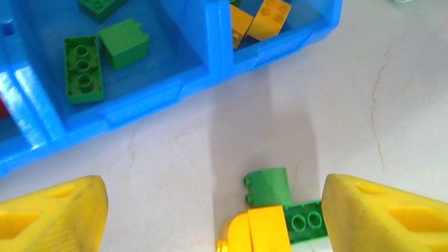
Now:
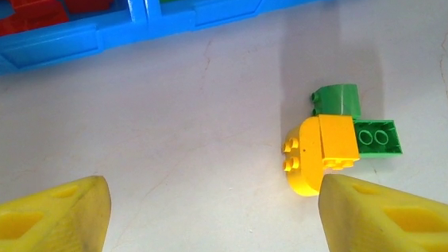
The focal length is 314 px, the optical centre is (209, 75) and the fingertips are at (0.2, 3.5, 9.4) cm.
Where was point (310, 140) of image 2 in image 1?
[239, 242]
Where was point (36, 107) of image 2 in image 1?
out of view
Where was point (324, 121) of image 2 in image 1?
[253, 217]
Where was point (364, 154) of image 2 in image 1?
[298, 244]
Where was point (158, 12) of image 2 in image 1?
[61, 130]
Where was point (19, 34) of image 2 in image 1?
out of view
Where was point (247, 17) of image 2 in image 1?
[169, 105]
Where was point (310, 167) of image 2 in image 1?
out of view
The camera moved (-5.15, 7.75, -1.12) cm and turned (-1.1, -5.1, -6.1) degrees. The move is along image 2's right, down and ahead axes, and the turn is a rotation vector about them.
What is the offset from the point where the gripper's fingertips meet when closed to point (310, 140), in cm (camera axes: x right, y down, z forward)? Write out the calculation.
In image 1: (239, 242)
Lens distortion: small
Without the rotation = (239, 242) rotated by (1.1, 5.1, 6.1) degrees = (249, 240)
Shift in y = 240 - 140 = 100 px
Pixels from centre = 240 - 75 = 165 px
Depth = (focal length * move down - pixels from centre * move ahead) / shift = (314 * 7.75 - 165 * (-1.12)) / 100 = (2433.5 - (-184.8)) / 100 = 2618.3 / 100 = 26.2 cm
Right of the camera = (x - centre x) * depth / focal length = (310 - 209) * 26.2 / 314 = 8.4 cm
Down from the camera = (y - centre y) * depth / focal length = (140 - 75) * 26.2 / 314 = 5.4 cm
Offset = (right, down, depth) - fingertips = (8.4, 5.4, 26.2) - (0.2, 3.5, 9.4) = (8.2, 1.9, 16.8) cm
Would the fingertips close on that exact spot? no
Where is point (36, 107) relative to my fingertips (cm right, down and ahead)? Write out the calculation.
In image 1: out of view, so can't triangulate
Estimated depth: about 26.6 cm
Right of the camera: about -14.8 cm
Down from the camera: about 2.8 cm
Offset = (right, down, depth) - fingertips = (-14.8, 2.8, 26.6) - (0.2, 3.5, 9.4) = (-15.0, -0.7, 17.2) cm
Would the fingertips close on that exact spot? no
